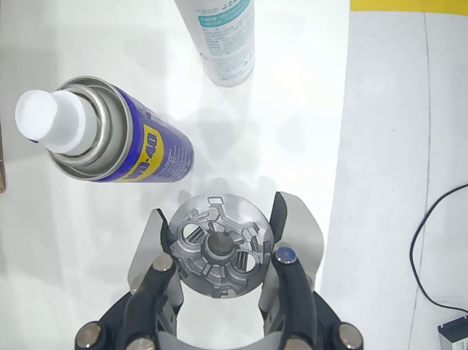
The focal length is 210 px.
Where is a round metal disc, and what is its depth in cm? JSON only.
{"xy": [220, 252], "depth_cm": 10.3}
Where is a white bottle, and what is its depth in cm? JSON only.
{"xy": [223, 34], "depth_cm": 10.3}
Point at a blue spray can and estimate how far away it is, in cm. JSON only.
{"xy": [130, 144], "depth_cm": 9.1}
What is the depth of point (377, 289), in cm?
70.2
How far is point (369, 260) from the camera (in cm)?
69.5
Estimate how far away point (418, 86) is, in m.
0.629
